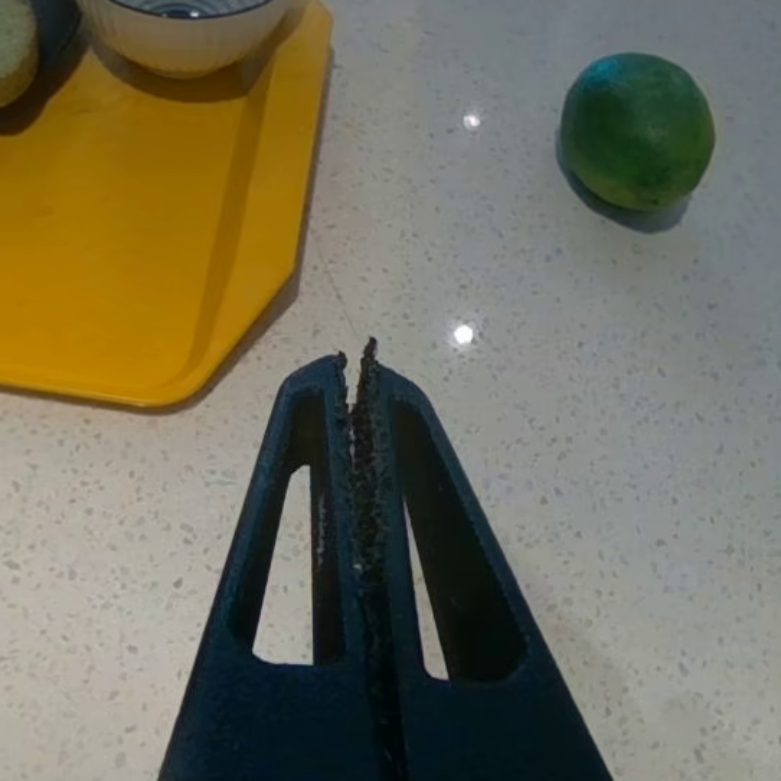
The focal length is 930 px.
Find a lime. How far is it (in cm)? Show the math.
Location: (634, 115)
Edge pixels: (637, 54), (637, 209)
Apparent size = 209 - 54 = 155 px
True size: about 7.2 cm
Depth = focal length * true size / apparent size = 930 * 7.2 / 155 = 43.2 cm
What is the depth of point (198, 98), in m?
0.477
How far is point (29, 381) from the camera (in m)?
0.383
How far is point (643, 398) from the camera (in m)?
0.413
